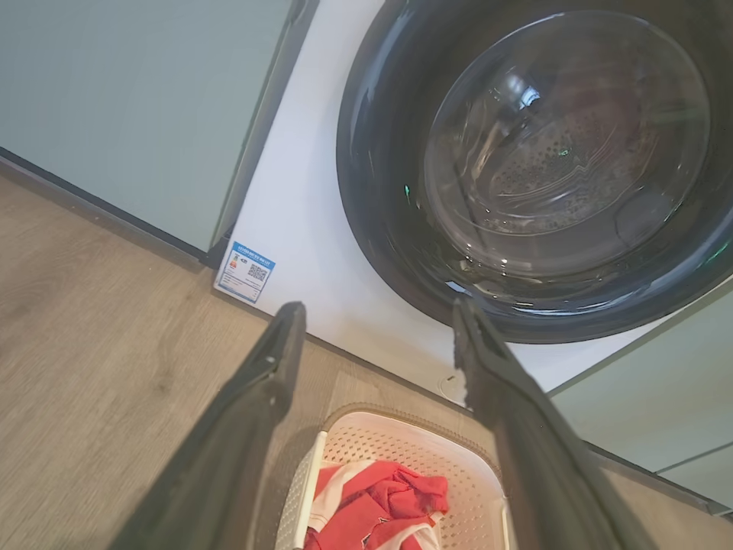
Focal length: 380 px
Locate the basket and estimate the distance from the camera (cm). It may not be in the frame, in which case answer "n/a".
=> (392, 447), 54.2 centimetres
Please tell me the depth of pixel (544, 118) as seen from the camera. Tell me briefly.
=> Looks like 39.5 centimetres.
